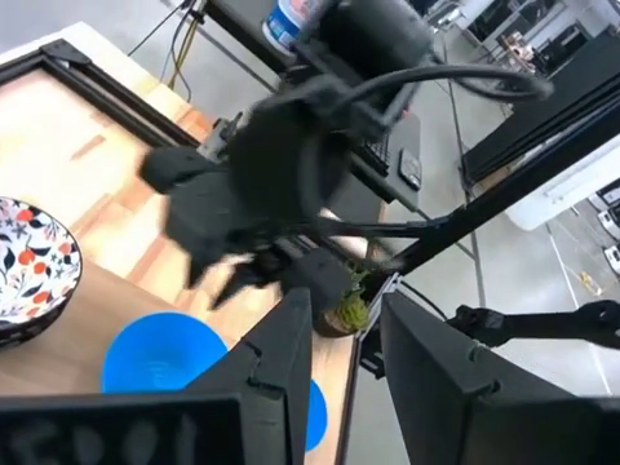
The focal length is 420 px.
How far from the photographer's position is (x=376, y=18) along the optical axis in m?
0.25

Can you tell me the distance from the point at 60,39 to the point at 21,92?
155mm

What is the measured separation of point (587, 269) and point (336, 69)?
5812 millimetres

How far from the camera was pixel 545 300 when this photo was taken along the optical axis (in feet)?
13.07

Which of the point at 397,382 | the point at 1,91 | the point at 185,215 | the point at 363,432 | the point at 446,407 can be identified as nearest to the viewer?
the point at 446,407

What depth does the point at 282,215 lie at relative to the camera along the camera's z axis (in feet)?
0.82

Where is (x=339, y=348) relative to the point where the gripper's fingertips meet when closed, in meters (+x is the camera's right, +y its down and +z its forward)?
(0.043, 0.195, 0.664)

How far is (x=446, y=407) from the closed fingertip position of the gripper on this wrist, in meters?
0.04

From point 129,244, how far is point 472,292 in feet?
9.83

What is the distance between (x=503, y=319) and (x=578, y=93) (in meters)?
3.65

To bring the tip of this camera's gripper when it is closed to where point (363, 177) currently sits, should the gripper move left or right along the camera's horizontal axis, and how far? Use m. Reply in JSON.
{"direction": "right", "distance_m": 0.139}

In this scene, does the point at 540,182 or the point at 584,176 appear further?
the point at 584,176

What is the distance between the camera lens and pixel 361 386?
0.81 metres

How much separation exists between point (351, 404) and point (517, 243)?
14.000 ft

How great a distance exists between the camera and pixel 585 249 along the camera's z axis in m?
5.29

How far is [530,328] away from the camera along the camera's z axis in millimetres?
837

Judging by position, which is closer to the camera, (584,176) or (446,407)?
(446,407)

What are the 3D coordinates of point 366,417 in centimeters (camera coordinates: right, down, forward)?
(10.4, 34.3, 76.5)

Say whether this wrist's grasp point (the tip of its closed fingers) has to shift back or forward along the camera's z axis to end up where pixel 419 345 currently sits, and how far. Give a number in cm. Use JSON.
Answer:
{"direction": "back", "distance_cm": 3.3}

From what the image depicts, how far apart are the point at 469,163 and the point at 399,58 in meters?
4.44

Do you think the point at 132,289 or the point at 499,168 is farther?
the point at 499,168

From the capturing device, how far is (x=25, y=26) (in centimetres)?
176.2

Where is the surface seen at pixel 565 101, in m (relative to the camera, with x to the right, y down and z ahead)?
(2.297, -1.180, 3.724)

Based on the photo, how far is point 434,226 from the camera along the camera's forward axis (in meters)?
0.79

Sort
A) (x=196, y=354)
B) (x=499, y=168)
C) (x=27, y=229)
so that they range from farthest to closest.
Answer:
(x=499, y=168) > (x=196, y=354) > (x=27, y=229)

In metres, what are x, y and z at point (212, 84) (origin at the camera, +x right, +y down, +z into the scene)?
(-0.574, -0.871, 2.472)

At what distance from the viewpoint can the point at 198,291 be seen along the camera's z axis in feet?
2.15
